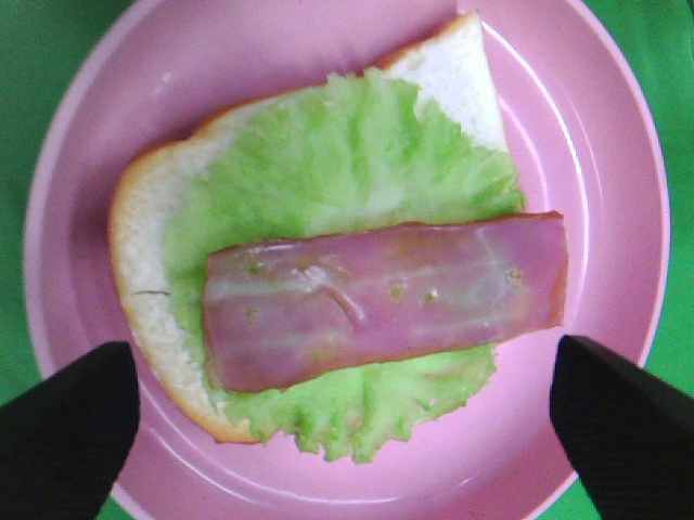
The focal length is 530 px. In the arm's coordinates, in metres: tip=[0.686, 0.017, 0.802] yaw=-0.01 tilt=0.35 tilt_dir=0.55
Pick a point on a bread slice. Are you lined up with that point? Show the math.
Bread slice: pixel (447, 64)
Going straight down, the gripper lands at: (306, 325)
Gap right in the image ≈ 0.048 m
Gap up in the image ≈ 0.076 m
Image right, in the arm's axes = (cos(yaw), sin(yaw)) = (cos(-0.01), sin(-0.01)) = (1.000, -0.010)
Image up, in the arm's axes = (-sin(yaw), cos(yaw)) = (0.010, 1.000)
Move = gap right * image right + gap up * image up = 0.048 * (1.000, -0.010) + 0.076 * (0.010, 1.000) = (0.049, 0.076) m
New position = tip + move = (0.686, 0.017) + (0.049, 0.076) = (0.735, 0.093) m
Distance to move = sqrt(0.049^2 + 0.076^2) = 0.090 m
Lined up (within 0.02 m)? 0.090 >= 0.02, so no
